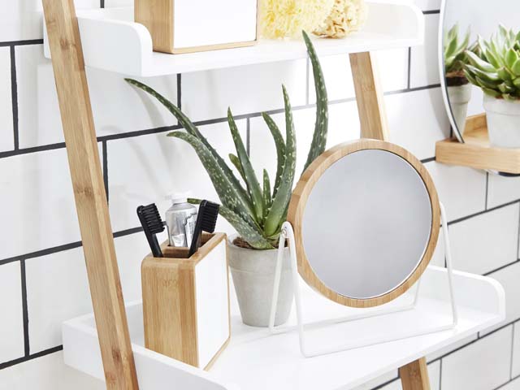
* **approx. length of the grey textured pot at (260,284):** 0.11 metres
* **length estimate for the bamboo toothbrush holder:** 0.13 metres
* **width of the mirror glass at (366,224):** 0.17 metres
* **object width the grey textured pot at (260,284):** 0.07 metres
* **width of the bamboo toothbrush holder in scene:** 0.09 metres
